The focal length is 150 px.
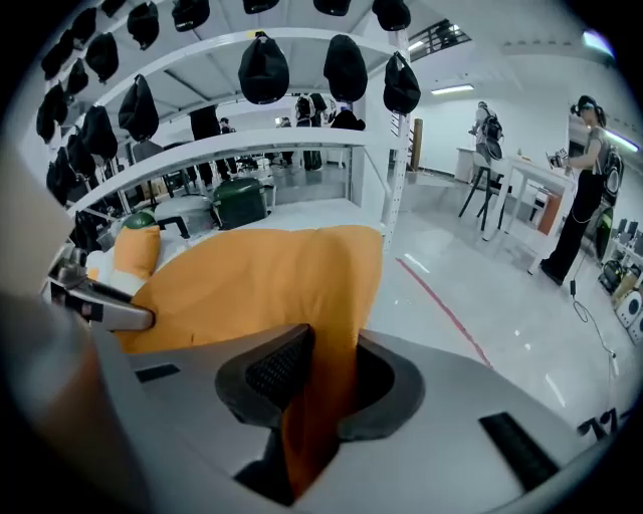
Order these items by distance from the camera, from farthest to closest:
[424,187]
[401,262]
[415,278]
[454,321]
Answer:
[424,187] > [401,262] > [415,278] > [454,321]

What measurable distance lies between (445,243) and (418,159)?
3395 mm

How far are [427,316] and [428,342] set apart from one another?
112 millimetres

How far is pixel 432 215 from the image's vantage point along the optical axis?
1.407 meters

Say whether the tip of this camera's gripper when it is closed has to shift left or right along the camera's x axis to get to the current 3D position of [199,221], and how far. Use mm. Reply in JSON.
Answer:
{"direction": "left", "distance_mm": 686}

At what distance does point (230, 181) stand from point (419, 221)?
5.024 ft

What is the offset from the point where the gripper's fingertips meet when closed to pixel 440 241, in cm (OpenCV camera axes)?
(90.1, -12.4, 87.4)

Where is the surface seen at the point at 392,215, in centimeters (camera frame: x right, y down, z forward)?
(34.9, -17.8, 70.9)

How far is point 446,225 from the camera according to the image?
1216 millimetres

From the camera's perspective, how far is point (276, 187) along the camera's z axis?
109.7cm

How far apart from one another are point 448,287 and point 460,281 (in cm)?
11.8

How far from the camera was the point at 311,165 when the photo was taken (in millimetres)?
2669

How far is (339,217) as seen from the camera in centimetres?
88.8

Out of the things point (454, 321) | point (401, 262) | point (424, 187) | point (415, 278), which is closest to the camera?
point (454, 321)

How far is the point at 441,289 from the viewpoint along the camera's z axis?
0.605 meters

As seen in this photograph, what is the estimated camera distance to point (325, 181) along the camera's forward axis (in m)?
1.148

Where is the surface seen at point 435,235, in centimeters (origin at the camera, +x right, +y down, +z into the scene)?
(90.8, -12.4, 105.3)

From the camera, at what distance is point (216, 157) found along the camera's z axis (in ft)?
2.673

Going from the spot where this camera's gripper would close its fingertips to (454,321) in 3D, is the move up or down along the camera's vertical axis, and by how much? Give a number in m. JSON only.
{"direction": "down", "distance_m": 0.226}

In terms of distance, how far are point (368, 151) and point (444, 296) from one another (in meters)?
0.883

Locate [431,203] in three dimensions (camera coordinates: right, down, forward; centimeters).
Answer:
(124.4, -54.3, 147.5)

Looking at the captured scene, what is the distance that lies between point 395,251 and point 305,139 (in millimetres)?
763

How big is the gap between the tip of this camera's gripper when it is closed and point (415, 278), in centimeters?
73.4

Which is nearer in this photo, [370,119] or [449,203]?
[370,119]

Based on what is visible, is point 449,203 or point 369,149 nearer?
point 369,149

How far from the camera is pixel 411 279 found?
663 mm

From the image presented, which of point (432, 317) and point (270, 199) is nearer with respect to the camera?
point (432, 317)
